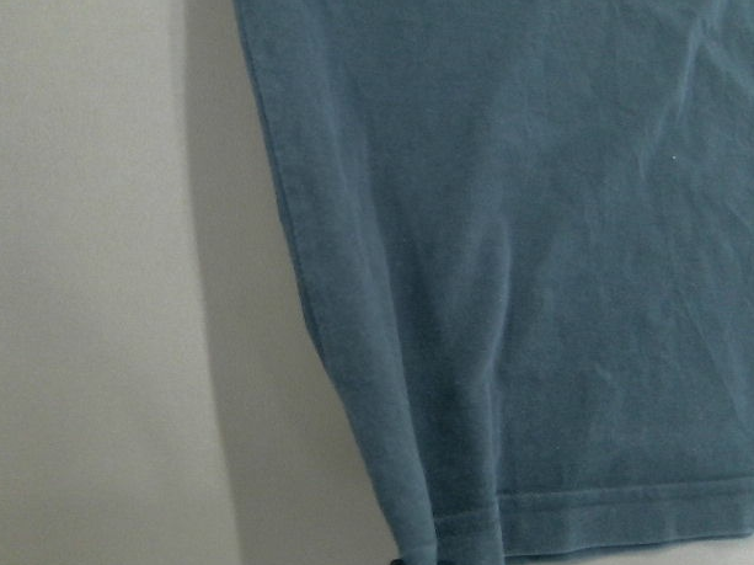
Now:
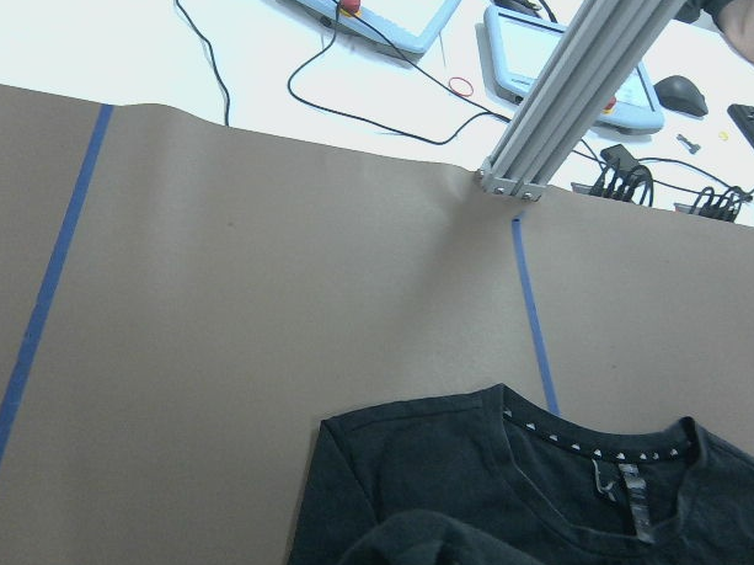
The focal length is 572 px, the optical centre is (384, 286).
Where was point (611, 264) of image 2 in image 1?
out of view
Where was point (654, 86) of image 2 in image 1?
out of view
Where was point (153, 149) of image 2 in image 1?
out of view
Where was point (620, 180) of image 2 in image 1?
out of view
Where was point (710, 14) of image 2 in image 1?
out of view
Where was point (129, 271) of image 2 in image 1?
out of view
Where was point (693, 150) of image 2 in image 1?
out of view
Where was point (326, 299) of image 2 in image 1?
out of view
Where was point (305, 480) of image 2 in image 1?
out of view
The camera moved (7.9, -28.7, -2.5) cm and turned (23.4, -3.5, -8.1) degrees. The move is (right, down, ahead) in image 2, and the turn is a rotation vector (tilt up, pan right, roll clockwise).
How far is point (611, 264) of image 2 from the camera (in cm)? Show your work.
Match in image 1: out of view, so can't triangulate
Depth ≈ 59.8 cm
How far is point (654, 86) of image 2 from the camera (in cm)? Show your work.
Match in image 1: out of view, so can't triangulate
Depth ≈ 101.2 cm
